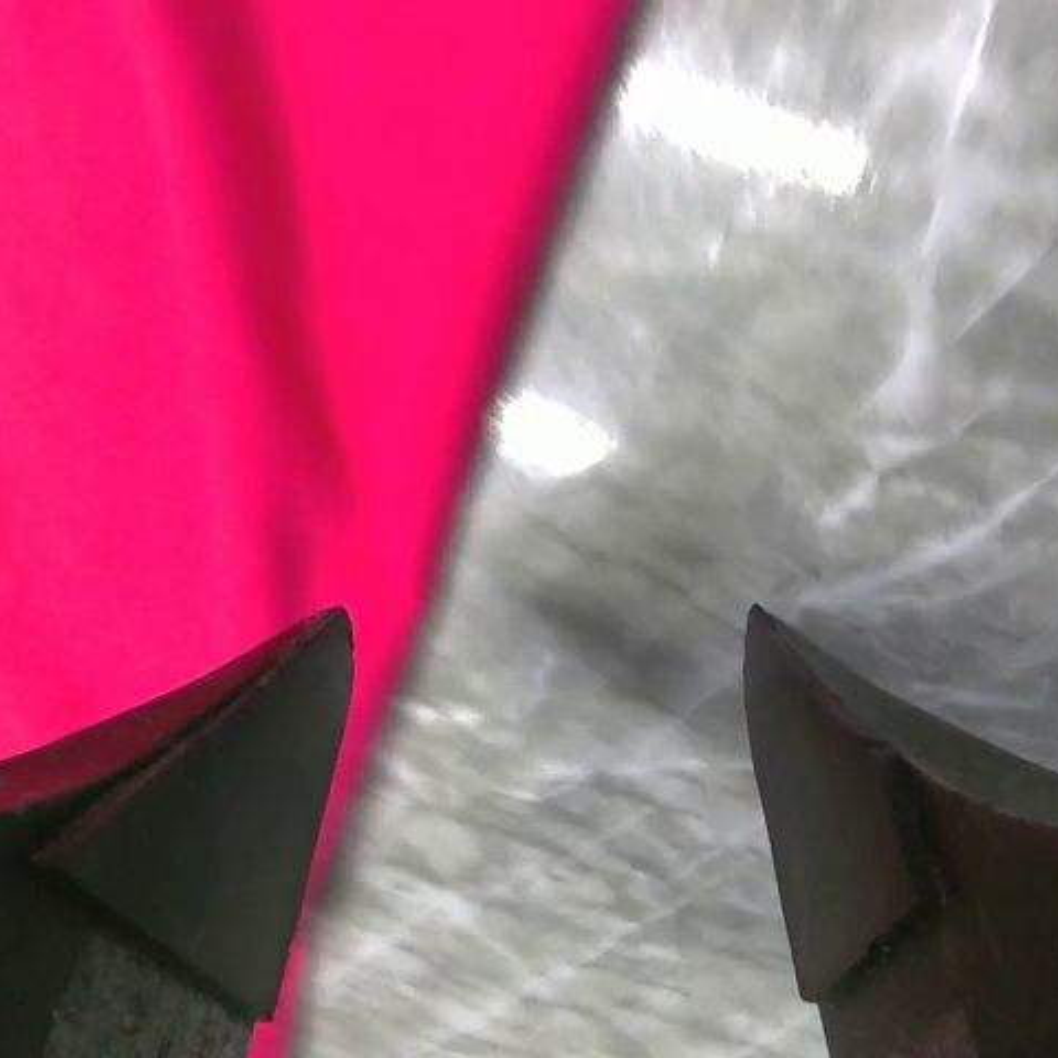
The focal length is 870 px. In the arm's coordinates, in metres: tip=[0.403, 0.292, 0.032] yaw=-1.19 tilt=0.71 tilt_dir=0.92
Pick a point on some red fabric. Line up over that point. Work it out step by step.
Red fabric: pixel (192, 254)
Where the gripper would land: (585, 598)
Error right in the image ~ -0.083 m
Error up in the image ~ 0.064 m
Image right, in the arm's axes = (cos(yaw), sin(yaw)) = (cos(-1.19), sin(-1.19)) = (0.372, -0.928)
Image up, in the arm's axes = (-sin(yaw), cos(yaw)) = (0.928, 0.372)
Move = error right * image right + error up * image up = -0.083 * (0.372, -0.928) + 0.064 * (0.928, 0.372) = (0.029, 0.101) m
Goal = tip + move = (0.403, 0.292) + (0.029, 0.101) = (0.432, 0.393) m
Distance to move = sqrt(0.029**2 + 0.101**2) = 0.105 m
Already lined up (within 0.02 m)? 0.105 >= 0.02, so no
